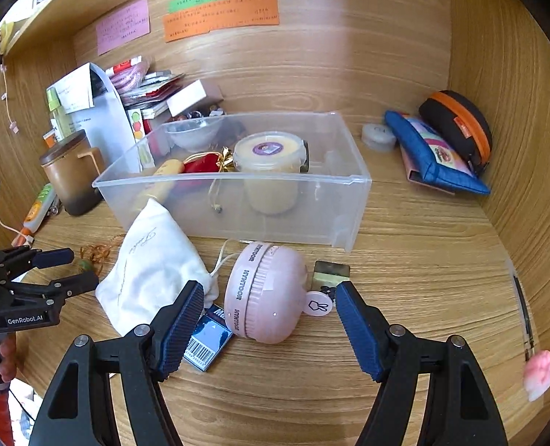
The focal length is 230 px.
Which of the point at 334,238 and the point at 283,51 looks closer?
the point at 334,238

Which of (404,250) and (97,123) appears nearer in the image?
(404,250)

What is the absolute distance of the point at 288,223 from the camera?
0.622ft

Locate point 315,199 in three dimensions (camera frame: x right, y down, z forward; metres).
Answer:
(0.030, -0.017, 0.165)

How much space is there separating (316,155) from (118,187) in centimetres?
25.1

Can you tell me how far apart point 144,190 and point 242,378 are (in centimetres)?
17.2

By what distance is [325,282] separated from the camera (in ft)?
0.457

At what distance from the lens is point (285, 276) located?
4.02 inches

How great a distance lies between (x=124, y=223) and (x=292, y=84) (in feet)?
1.126

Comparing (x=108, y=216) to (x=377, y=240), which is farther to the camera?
(x=108, y=216)

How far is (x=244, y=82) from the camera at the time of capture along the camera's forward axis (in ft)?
1.141

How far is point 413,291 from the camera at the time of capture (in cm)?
16.3

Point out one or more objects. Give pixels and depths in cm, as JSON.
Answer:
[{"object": "wooden desk", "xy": [399, 241], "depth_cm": 20.5}, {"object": "back wall", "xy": [327, 76], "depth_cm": 32.8}]

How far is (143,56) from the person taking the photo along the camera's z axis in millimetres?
278

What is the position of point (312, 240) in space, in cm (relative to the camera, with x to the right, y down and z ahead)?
(3.4, 1.6, 20.1)

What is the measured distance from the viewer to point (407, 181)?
284 mm

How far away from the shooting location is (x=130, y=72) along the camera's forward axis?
25.5 cm

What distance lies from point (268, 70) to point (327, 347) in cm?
40.6
